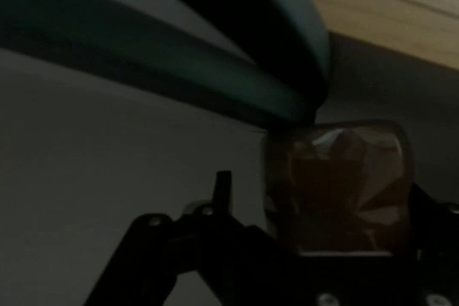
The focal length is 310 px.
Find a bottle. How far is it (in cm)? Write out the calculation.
Position in the image: (342, 191)
Edge pixels: (263, 188), (410, 187)
Span in the image = √((410 - 263)² + (188 - 187)²) = 147 px
True span ≈ 6.0 cm
Distance from the camera = focal length × true span / span in the image = 310 × 6.0 / 147 = 12.7 cm
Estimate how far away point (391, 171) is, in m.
0.12
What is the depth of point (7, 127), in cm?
33.6
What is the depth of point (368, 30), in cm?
11.1
